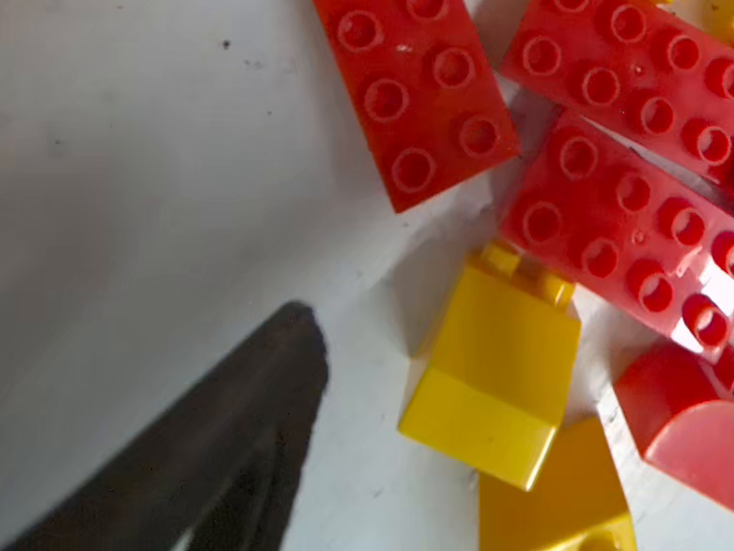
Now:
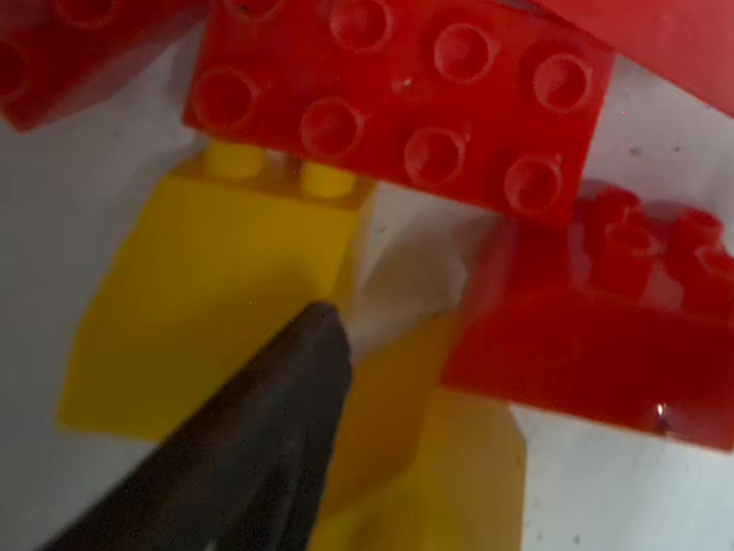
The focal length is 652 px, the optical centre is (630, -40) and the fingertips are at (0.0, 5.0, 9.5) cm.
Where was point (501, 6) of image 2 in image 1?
[709, 201]
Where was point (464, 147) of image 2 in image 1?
[675, 292]
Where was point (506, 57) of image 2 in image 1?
[708, 236]
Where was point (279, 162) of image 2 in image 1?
[526, 273]
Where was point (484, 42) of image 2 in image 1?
[702, 223]
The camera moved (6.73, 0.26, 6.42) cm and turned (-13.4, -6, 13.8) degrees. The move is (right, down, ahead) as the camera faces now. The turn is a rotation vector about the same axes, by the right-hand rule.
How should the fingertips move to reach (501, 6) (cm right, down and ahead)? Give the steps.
Same point in image 1: (709, 201)
Lens distortion: small
With the camera's turn undone = (709, 201) rotated by (13.4, 6, -13.8) degrees = (809, 11)
Parallax in x = 809 - 501 = 308 px
Pixels from centre = 809 - 630 = 179 px
Depth = (focal length * move right - pixels from centre * move ahead) / parallax = (652 * 6.73 - 179 * 6.42) / 308 = (4387.96 - 1149.18) / 308 = 3238.78 / 308 = 10.5 cm
Right of the camera = (x - centre x) * depth / focal length = (501 - 630) * 10.5 / 652 = -2.1 cm
Down from the camera = (y - centre y) * depth / focal length = (6 - (-40)) * 10.5 / 652 = 0.7 cm
From the fingertips = (right, down, depth) - fingertips = (-2.1, 0.7, 10.5) - (0.0, 5.0, 9.5) = (-2.1, -4.3, 1.0) cm
Would the fingertips close on that exact spot? no
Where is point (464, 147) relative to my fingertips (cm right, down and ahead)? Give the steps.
Same point in image 1: (675, 292)
Lens distortion: small
With the camera's turn undone = (675, 292) rotated by (13.4, 6, -13.8) degrees = (793, 97)
Parallax in x = 793 - 464 = 329 px
Pixels from centre = 793 - 630 = 163 px
Depth = (focal length * move right - pixels from centre * move ahead) / parallax = (652 * 6.73 - 163 * 6.42) / 329 = (4387.96 - 1046.46) / 329 = 3341.5 / 329 = 10.2 cm
Right of the camera: about -2.6 cm
Down from the camera: about 2.7 cm
From the fingertips = (right, down, depth) - fingertips = (-2.6, 2.7, 10.2) - (0.0, 5.0, 9.5) = (-2.6, -2.3, 0.7) cm
Would the fingertips close on that exact spot? no
